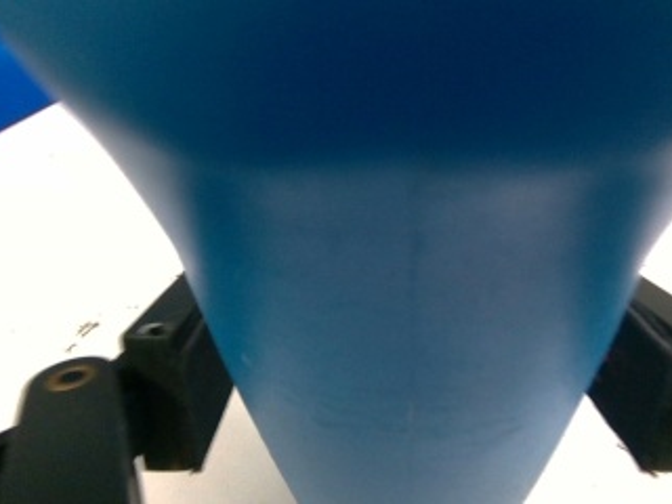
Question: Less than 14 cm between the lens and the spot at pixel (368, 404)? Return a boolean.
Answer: True

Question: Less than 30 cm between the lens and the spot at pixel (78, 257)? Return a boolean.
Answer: True

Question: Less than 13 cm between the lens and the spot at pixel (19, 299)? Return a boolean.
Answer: False

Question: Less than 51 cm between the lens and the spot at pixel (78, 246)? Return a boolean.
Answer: True

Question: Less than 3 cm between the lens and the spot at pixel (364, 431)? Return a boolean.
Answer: False

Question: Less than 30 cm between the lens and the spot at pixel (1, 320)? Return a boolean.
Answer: True

